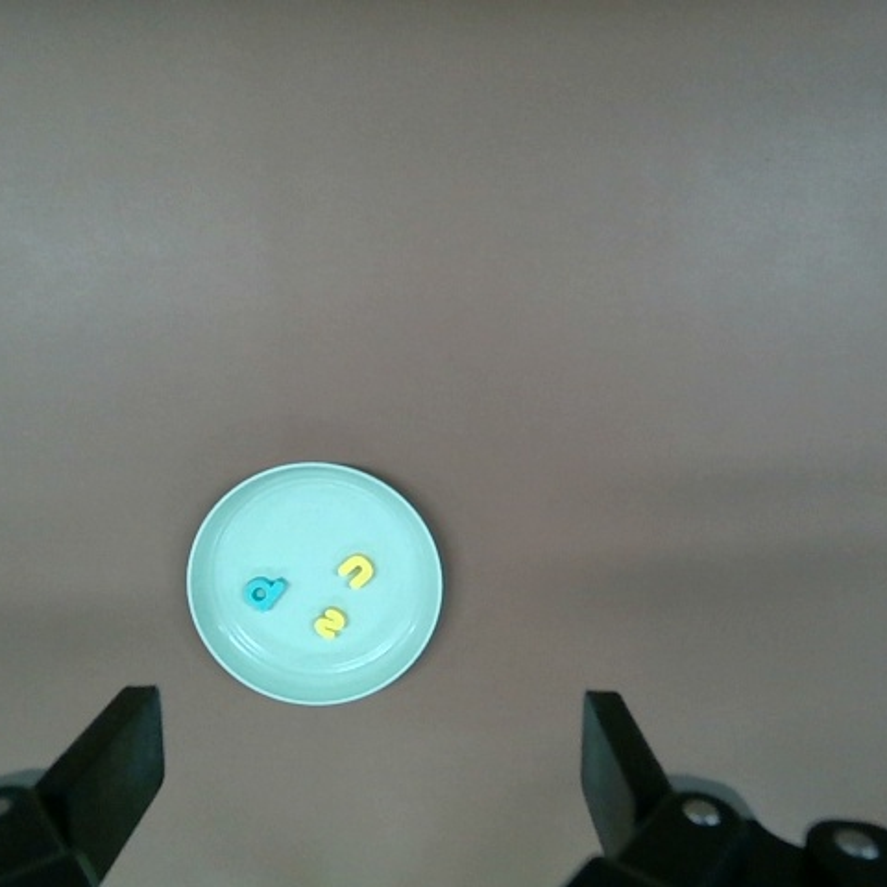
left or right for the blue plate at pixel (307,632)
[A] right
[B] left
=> B
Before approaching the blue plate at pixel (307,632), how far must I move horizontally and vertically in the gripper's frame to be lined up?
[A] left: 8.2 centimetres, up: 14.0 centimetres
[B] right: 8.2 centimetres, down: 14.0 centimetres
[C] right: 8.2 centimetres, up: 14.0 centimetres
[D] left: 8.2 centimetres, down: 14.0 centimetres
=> D
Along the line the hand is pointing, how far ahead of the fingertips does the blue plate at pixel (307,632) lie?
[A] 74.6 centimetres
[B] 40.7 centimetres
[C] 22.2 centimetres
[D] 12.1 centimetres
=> B
